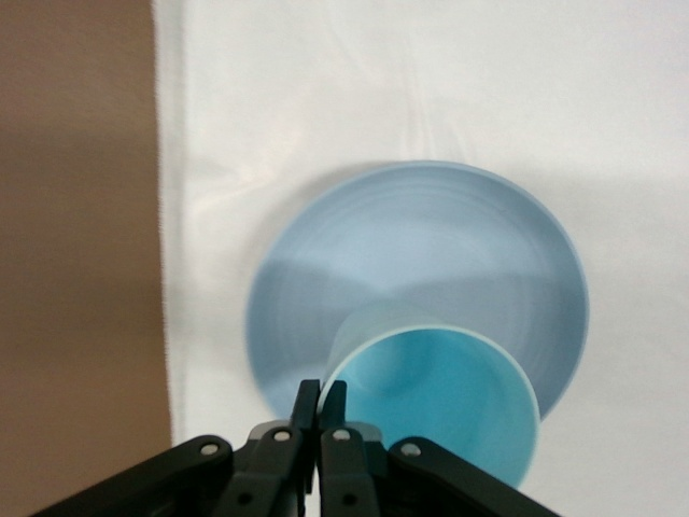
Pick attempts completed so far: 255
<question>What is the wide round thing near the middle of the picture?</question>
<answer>A light blue plate</answer>
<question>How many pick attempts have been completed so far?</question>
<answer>255 pick attempts</answer>
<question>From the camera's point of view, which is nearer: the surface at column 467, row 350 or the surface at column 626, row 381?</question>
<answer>The surface at column 467, row 350</answer>
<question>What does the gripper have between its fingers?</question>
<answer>The gripper is holding a blue cup by its rim.</answer>
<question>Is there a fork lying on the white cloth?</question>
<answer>No, there is no fork on the cloth.</answer>
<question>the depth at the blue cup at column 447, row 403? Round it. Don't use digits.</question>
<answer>Eight inches</answer>
